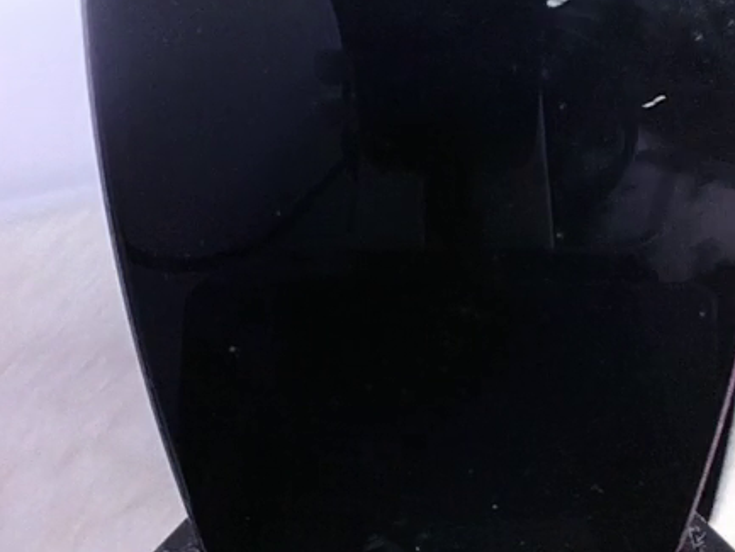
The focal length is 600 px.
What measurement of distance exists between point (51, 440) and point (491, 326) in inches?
16.00

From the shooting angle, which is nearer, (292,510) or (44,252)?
(292,510)

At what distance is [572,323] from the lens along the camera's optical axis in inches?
2.33

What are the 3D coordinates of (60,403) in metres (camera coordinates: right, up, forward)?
(-0.228, -0.095, 0.399)

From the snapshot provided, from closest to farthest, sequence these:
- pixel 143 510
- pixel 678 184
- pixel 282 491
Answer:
1. pixel 678 184
2. pixel 282 491
3. pixel 143 510

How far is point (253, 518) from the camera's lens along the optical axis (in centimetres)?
7.7

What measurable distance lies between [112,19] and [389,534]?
2.75 inches

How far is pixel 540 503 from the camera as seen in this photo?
0.069m

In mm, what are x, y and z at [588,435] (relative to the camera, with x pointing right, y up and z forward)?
(25, -19, 64)

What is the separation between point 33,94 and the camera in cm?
50.8

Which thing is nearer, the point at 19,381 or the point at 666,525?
the point at 666,525

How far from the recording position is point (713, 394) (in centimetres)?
5.9

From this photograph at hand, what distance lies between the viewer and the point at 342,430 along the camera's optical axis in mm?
68

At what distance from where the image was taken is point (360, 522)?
75 millimetres

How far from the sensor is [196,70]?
0.055 meters

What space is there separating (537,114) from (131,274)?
0.149 feet

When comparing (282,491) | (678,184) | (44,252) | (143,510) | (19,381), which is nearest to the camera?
(678,184)

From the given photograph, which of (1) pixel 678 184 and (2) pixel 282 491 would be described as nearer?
(1) pixel 678 184

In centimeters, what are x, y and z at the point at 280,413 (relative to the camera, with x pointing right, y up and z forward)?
(-1.0, -1.6, 6.8)

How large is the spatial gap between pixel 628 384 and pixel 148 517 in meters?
0.367

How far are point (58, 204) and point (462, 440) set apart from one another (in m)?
0.615

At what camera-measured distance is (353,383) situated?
2.59 inches
